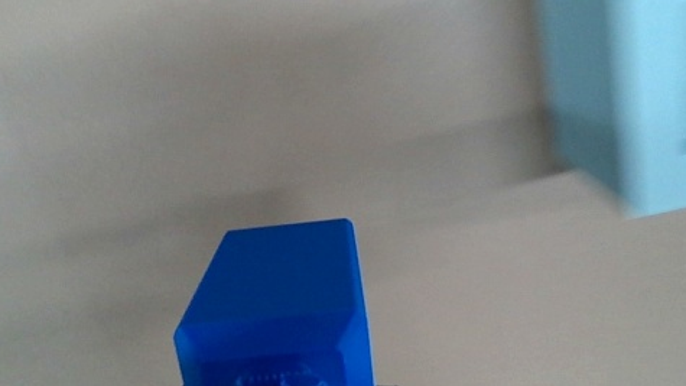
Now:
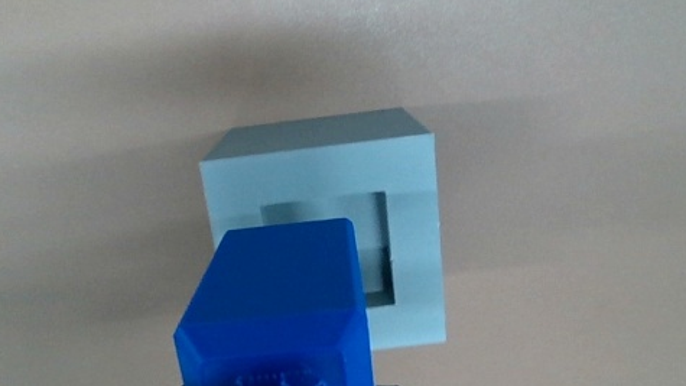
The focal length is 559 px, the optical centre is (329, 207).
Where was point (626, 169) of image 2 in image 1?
out of view
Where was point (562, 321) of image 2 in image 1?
out of view
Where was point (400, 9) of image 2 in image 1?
out of view
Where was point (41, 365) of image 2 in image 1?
hidden
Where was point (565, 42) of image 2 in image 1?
out of view
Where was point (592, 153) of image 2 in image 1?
out of view
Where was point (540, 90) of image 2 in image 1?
out of view
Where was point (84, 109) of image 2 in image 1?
out of view
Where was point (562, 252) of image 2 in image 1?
out of view
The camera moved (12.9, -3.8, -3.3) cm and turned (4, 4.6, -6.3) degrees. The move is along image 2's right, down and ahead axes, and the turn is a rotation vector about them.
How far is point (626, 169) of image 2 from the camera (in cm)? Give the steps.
In image 1: out of view, so can't triangulate
Depth ≈ 29.6 cm
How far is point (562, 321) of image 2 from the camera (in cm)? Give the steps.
In image 1: out of view, so can't triangulate
Depth ≈ 32.1 cm
